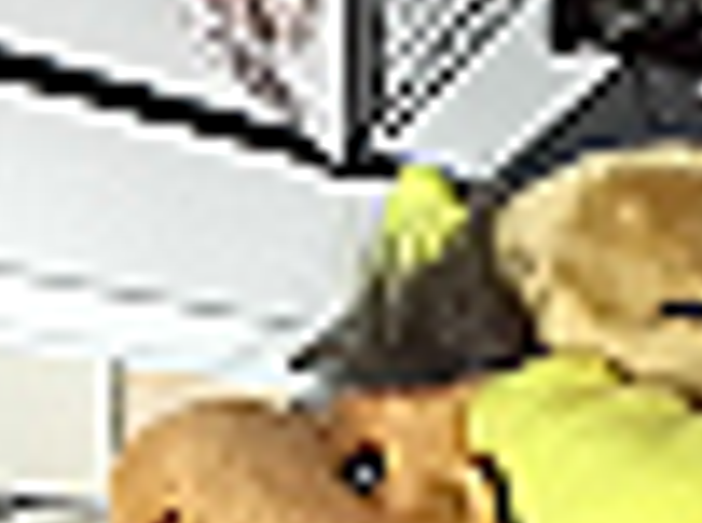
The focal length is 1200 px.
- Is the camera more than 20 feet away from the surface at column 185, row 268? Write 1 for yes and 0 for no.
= 0
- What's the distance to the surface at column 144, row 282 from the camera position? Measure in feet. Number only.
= 7.2
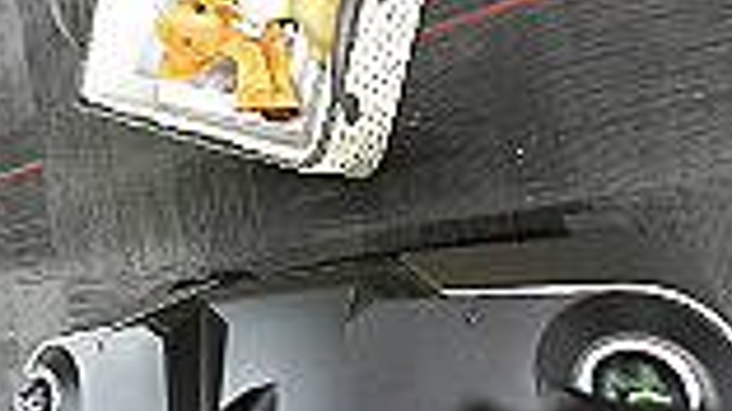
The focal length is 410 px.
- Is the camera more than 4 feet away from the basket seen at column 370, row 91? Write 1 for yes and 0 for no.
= 0
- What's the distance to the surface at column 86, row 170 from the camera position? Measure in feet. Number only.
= 2.6
